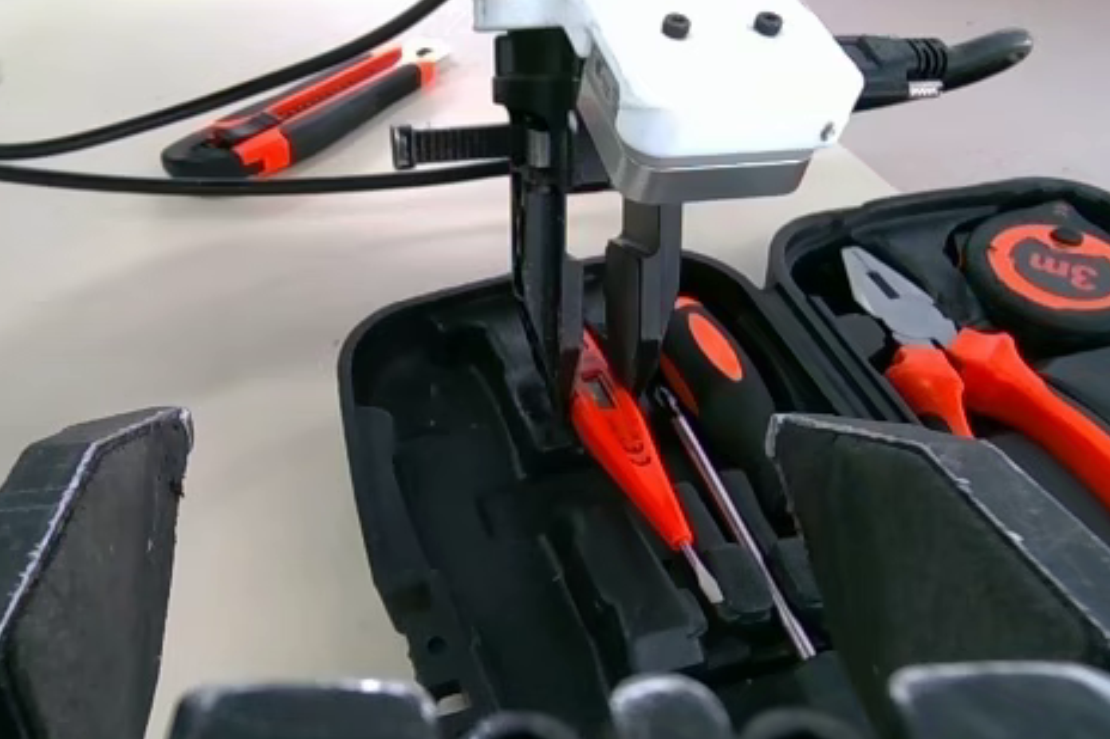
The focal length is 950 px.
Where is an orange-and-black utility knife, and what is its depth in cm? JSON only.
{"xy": [264, 139], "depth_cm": 39.6}
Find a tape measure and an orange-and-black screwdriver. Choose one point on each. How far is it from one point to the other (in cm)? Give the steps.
Tape measure: at (1056, 283), depth ≈ 30.9 cm
Orange-and-black screwdriver: at (709, 374), depth ≈ 28.5 cm
Gap in the image plane ≈ 12.5 cm
Depth gap = 30.9 - 28.5 = 2.4 cm
Total distance = √(gap in the image plane² + depth gap²) = √(12.5² + 2.4²) = 12.7 cm
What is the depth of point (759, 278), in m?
0.355
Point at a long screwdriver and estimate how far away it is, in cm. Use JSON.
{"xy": [613, 434], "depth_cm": 26.6}
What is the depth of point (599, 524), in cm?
25.3
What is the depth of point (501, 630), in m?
0.244
